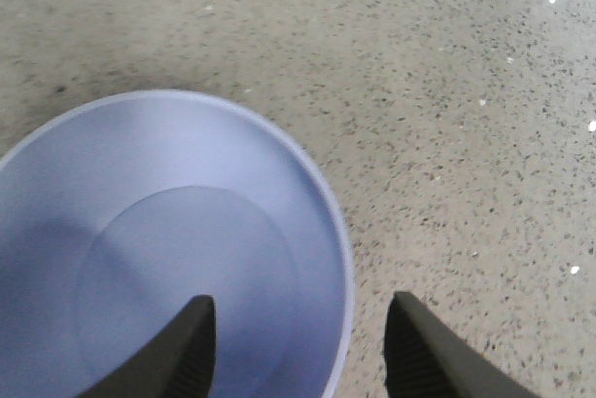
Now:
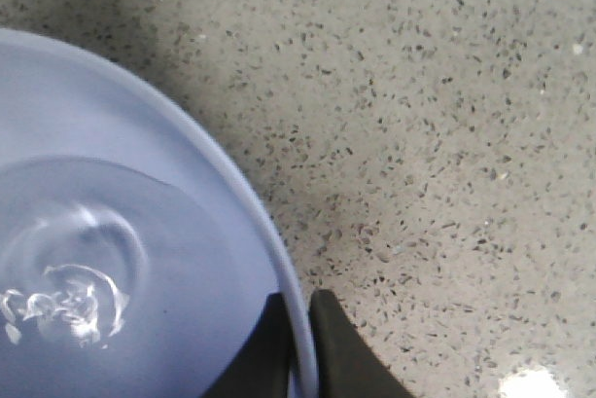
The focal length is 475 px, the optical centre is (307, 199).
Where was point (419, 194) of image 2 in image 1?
[384, 188]
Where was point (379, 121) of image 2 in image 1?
[358, 142]
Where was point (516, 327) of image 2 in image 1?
[451, 276]
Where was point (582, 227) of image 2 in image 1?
[492, 210]
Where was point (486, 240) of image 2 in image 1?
[429, 219]
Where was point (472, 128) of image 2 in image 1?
[417, 148]
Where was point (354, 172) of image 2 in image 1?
[341, 174]
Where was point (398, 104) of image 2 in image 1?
[370, 133]
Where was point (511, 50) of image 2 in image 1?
[441, 101]
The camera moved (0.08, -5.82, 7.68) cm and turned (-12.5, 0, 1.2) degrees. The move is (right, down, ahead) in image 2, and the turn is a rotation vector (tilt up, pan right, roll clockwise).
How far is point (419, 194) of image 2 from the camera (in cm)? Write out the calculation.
In image 1: (384, 188)
Lens distortion: small
Corrected for the turn = (384, 188) rotated by (12.5, 0, -1.2) degrees = (385, 80)
Shift in y = 80 - 194 = -114 px
Pixels from centre = 80 - 199 = -119 px
Depth = (focal length * move down - pixels from centre * move ahead) / shift = (475 * (-5.82) - (-119) * 7.68) / (-114) = (-2764.5 - (-913.92)) / (-114) = -1850.58 / (-114) = 16.2 cm
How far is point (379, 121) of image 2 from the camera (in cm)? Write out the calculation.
In image 1: (358, 142)
Lens distortion: small
Corrected for the turn = (358, 142) rotated by (12.5, 0, -1.2) degrees = (358, 31)
Shift in y = 31 - 121 = -90 px
Pixels from centre = 31 - 199 = -168 px
Depth = (focal length * move down - pixels from centre * move ahead) / shift = (475 * (-5.82) - (-168) * 7.68) / (-90) = (-2764.5 - (-1290.24)) / (-90) = -1474.26 / (-90) = 16.4 cm
